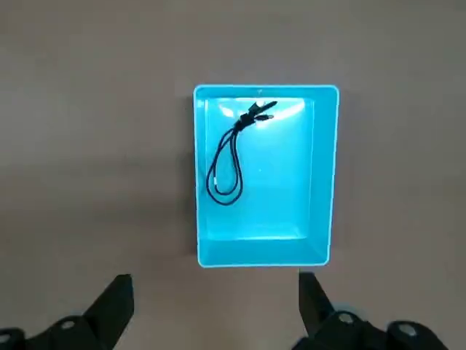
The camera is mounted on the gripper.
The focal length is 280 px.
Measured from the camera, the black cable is 56.1 cm away.
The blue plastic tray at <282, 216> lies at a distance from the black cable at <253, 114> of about 22.1 cm.
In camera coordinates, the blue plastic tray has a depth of 59.9 cm.
